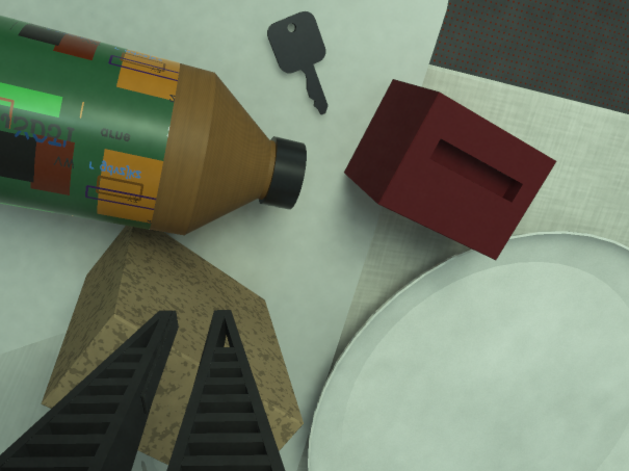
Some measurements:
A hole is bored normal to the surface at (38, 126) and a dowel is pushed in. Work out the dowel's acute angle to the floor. 82 degrees.
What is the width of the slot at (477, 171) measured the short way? 9 mm.
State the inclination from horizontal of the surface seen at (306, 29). 0 degrees.
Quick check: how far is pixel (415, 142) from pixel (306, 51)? 72 mm.
